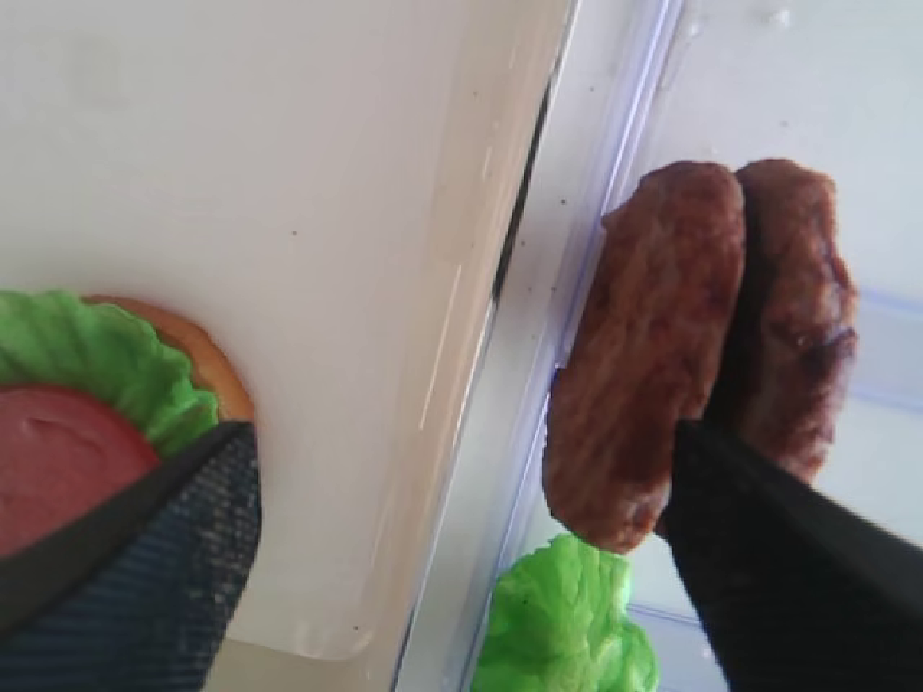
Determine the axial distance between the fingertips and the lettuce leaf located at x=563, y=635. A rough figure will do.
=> 7 cm
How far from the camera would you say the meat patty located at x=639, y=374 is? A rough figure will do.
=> 13 cm
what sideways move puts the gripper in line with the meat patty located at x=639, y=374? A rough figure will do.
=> 3 cm right
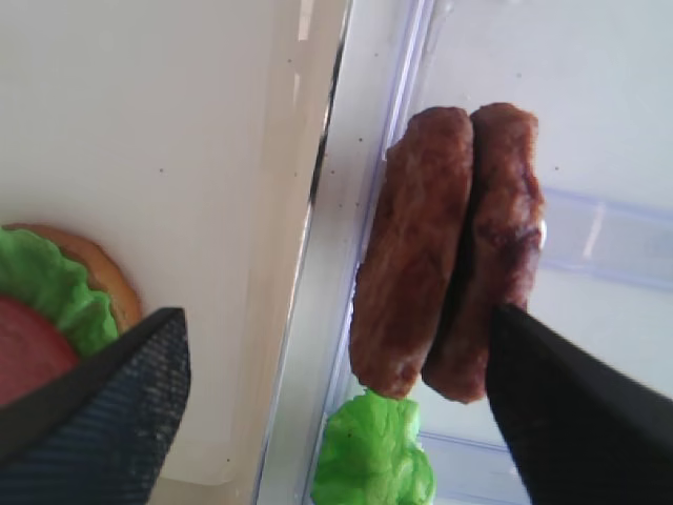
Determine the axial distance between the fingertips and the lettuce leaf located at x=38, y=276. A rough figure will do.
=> 8 cm
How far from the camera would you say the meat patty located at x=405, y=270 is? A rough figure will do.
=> 13 cm
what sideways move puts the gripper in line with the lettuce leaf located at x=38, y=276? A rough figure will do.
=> 12 cm left
